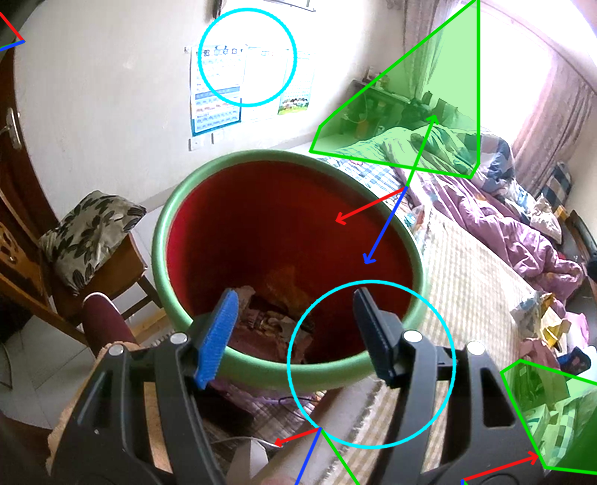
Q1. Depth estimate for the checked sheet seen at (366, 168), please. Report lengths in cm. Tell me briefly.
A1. Maybe 110.8 centimeters.

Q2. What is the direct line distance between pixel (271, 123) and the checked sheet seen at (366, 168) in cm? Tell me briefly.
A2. Somewhere around 100.9 centimeters.

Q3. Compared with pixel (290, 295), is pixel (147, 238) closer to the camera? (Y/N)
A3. N

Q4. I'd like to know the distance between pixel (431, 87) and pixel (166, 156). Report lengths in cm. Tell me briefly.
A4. Roughly 278.1 centimeters.

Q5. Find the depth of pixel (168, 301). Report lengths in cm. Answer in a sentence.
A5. That's 12.1 centimeters.

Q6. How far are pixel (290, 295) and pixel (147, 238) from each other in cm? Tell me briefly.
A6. Roughly 120.5 centimeters in a straight line.

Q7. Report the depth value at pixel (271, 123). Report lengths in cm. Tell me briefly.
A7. Maybe 172.3 centimeters.

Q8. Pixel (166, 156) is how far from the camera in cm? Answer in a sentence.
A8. It's roughly 117.9 centimeters from the lens.

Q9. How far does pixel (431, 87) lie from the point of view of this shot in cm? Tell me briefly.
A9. About 194.7 centimeters.

